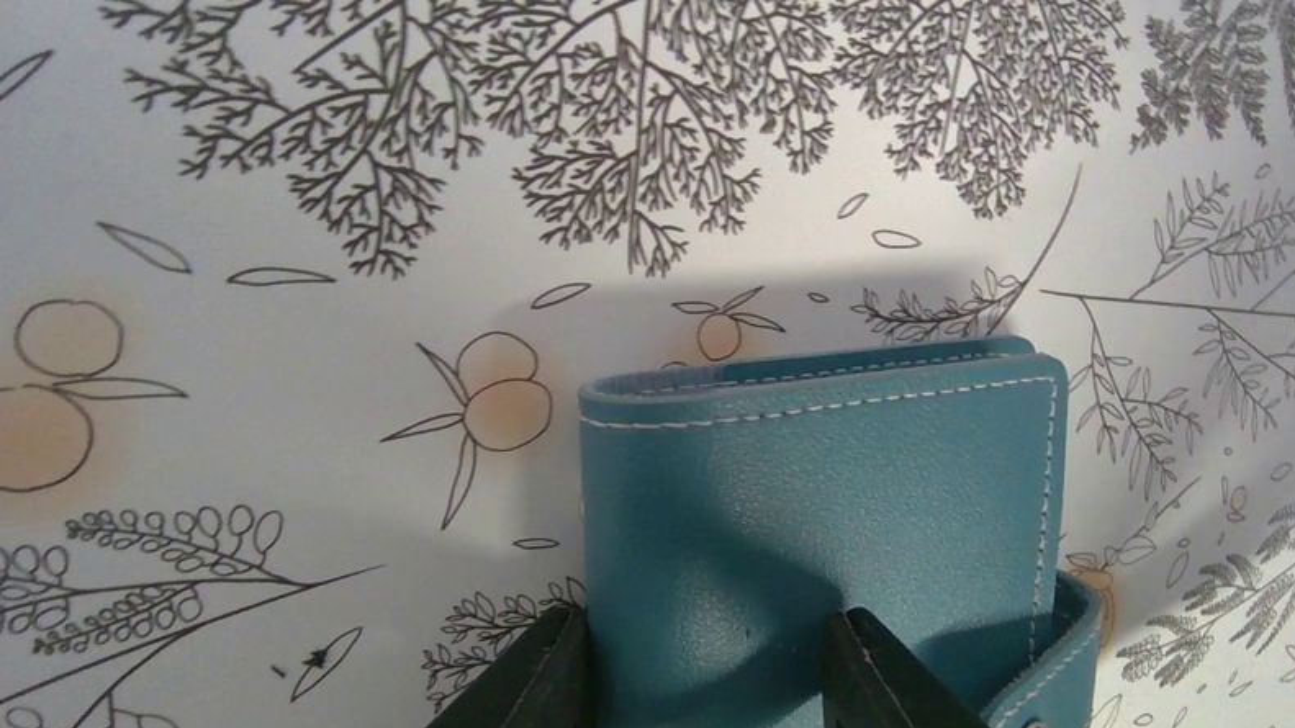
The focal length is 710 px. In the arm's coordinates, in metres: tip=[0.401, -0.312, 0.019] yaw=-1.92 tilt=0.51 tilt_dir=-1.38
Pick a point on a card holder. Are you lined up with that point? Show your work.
Card holder: at (817, 483)
Where the gripper would land: (711, 646)
Gap right in the image ~ 0.010 m
Gap up in the image ~ 0.024 m
Image right, in the arm's axes = (cos(yaw), sin(yaw)) = (cos(-1.92), sin(-1.92)) = (-0.342, -0.940)
Image up, in the arm's axes = (-sin(yaw), cos(yaw)) = (0.940, -0.342)
Move = gap right * image right + gap up * image up = 0.010 * (-0.342, -0.940) + 0.024 * (0.940, -0.342) = (0.019, -0.018) m
Target = tip + move = (0.401, -0.312) + (0.019, -0.018) = (0.420, -0.330) m
Distance to move = sqrt(0.019**2 + (-0.018)**2) = 0.026 m
Lined up (within 0.02 m)? 0.026 >= 0.02, so no
